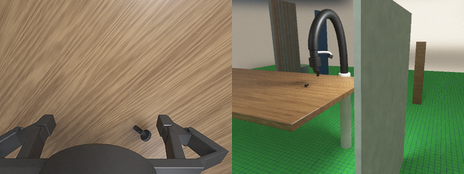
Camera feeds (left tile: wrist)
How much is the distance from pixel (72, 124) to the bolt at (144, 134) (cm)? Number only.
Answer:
12.1
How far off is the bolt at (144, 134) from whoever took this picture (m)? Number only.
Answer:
0.197
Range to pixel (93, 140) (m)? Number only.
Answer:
0.225
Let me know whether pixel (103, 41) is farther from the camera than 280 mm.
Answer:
No.
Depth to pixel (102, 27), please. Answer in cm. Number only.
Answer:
14.5
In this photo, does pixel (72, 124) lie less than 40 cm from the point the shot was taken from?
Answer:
Yes.
